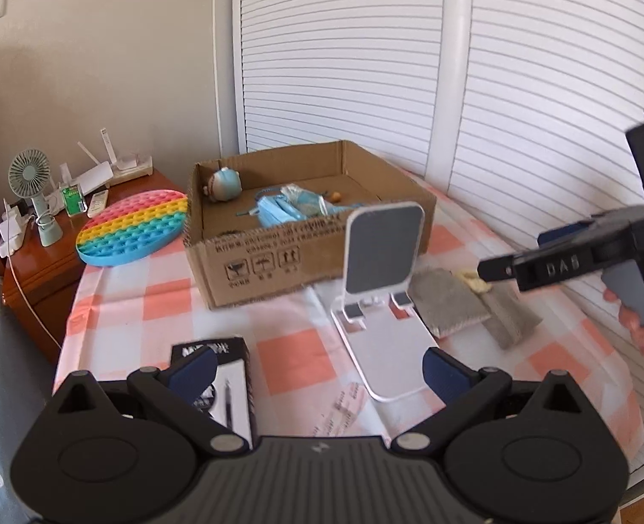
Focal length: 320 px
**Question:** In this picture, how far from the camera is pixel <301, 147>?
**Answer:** Maybe 48.3 cm.

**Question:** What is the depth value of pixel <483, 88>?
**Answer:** Roughly 39.7 cm.

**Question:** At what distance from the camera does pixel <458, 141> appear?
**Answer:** Somewhere near 47.7 cm.

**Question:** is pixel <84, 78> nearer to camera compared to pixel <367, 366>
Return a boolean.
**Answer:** false

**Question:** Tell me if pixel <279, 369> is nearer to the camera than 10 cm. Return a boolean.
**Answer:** false

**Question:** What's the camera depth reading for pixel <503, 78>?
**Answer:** I'd say 36.5 cm.

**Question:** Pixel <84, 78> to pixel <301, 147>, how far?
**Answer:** Roughly 72.2 cm.

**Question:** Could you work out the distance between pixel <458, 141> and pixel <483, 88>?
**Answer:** They're about 10.9 cm apart.

